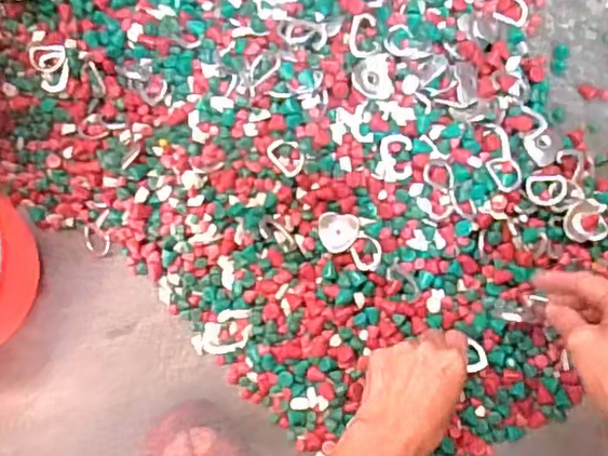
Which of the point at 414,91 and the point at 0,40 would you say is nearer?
the point at 414,91

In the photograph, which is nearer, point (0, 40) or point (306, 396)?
point (306, 396)

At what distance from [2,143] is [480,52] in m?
0.463

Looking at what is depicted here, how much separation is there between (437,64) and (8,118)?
1.362ft

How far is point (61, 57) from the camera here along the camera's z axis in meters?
0.626

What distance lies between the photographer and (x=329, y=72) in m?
0.535

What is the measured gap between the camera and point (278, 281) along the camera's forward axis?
57.6 centimetres

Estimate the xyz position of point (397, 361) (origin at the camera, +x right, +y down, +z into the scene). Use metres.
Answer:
(0.071, 0.100, 0.473)

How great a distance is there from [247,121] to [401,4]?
0.573 ft

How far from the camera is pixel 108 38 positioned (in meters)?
0.616

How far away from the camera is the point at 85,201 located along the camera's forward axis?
0.607m

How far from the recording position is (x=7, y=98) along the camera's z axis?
63.6cm

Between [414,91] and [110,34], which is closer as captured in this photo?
[414,91]

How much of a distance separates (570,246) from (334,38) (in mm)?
271

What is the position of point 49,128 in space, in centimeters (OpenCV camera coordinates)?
(-24.4, -9.6, 62.9)

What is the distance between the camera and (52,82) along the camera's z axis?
0.625m

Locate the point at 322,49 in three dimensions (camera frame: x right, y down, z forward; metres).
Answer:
(0.016, -0.151, 0.538)

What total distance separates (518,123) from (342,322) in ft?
0.782

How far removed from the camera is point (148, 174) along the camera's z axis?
579 mm

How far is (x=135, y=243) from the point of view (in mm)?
594

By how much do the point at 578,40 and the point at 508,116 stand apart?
105 mm
